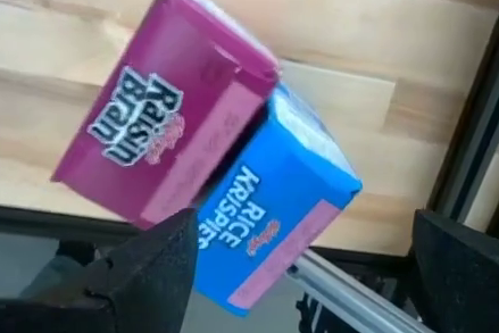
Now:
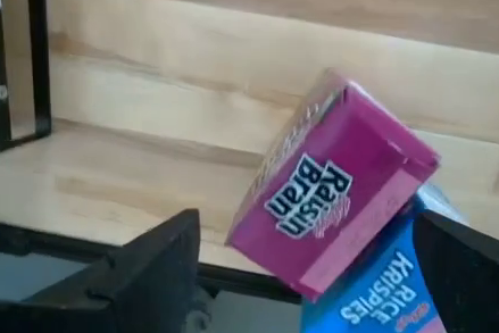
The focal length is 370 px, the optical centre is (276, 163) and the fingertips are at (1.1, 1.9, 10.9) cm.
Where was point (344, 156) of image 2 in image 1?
[170, 67]
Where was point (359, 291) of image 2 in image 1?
[205, 213]
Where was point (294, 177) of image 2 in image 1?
[117, 95]
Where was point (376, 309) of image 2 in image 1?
[224, 231]
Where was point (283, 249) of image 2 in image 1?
[115, 180]
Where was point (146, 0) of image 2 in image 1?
out of view
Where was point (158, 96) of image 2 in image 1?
[12, 23]
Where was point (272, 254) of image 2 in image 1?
[104, 186]
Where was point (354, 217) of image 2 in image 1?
[190, 139]
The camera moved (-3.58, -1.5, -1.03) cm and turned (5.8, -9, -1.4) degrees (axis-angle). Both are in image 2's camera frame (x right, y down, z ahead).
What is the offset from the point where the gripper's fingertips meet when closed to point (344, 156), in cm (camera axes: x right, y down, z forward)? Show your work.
Same point in image 1: (170, 67)
Lens distortion: small
Without the rotation = (170, 67) rotated by (-5.8, 9, 1.4) degrees = (234, 107)
Disparity in x = 234 - 344 = -110 px
Pixels from centre = 234 - 276 = -42 px
Depth = (focal length * move right - pixels from centre * move ahead) / disparity = (370 * (-3.58) - (-42) * (-1.03)) / (-110) = (-1324.6 - 43.26) / (-110) = -1367.86 / (-110) = 12.4 cm
Right of the camera = (x - centre x) * depth / focal length = (344 - 276) * 12.4 / 370 = 2.3 cm
Down from the camera = (y - centre y) * depth / focal length = (156 - 163) * 12.4 / 370 = -0.2 cm
Offset = (right, down, depth) - fingertips = (2.3, -0.2, 12.4) - (1.1, 1.9, 10.9) = (1.2, -2.1, 1.5) cm
If I closed now, would that point be between the fingertips? no
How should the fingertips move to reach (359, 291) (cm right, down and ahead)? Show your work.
Same point in image 1: (205, 213)
Lens distortion: small
Without the rotation = (205, 213) rotated by (-5.8, 9, 1.4) degrees = (262, 250)
Disparity in x = 262 - 359 = -97 px
Pixels from centre = 262 - 276 = -14 px
Depth = (focal length * move right - pixels from centre * move ahead) / disparity = (370 * (-3.58) - (-14) * (-1.03)) / (-97) = (-1324.6 - 14.42) / (-97) = -1339.02 / (-97) = 13.8 cm
Right of the camera = (x - centre x) * depth / focal length = (359 - 276) * 13.8 / 370 = 3.1 cm
Down from the camera = (y - centre y) * depth / focal length = (291 - 163) * 13.8 / 370 = 4.8 cm
Offset = (right, down, depth) - fingertips = (3.1, 4.8, 13.8) - (1.1, 1.9, 10.9) = (2.0, 2.9, 2.9) cm
If I closed now, would that point be between the fingertips? no
